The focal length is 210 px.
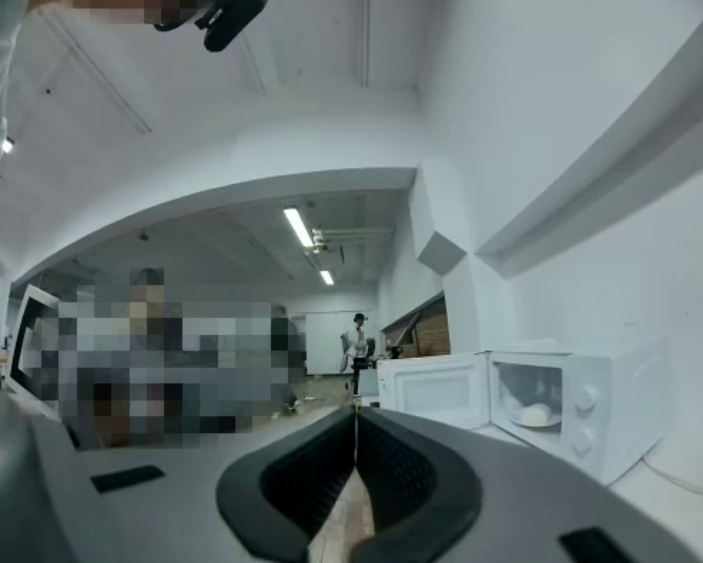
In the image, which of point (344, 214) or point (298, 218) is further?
point (344, 214)

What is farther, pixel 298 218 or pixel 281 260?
pixel 281 260

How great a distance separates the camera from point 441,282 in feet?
5.387

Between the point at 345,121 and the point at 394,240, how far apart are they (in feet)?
7.835

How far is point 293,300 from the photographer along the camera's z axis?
501.0 cm

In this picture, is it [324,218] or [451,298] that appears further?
[324,218]

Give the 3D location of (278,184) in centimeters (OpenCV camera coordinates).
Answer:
(-51.2, -68.9, 143.0)

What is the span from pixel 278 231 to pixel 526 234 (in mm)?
3856

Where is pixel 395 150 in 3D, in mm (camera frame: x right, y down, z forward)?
(300, -921, 1375)

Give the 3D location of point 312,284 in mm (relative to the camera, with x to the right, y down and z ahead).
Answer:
(-931, 62, 5137)

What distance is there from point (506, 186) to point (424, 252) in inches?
26.84

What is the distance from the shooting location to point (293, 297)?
5062mm

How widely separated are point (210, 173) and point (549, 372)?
229.8cm

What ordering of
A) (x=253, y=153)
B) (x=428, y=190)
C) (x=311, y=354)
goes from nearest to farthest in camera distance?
1. (x=428, y=190)
2. (x=253, y=153)
3. (x=311, y=354)

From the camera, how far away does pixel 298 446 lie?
0.064m

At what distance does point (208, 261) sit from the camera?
13.095 ft

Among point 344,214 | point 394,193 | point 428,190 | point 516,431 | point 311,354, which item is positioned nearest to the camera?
point 516,431

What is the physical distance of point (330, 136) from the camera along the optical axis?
56.64 inches

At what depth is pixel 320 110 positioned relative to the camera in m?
1.540

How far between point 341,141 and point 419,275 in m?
1.485

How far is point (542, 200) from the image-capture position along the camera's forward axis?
1.841 feet

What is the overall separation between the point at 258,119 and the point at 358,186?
3.648 feet

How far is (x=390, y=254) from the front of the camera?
4.137m
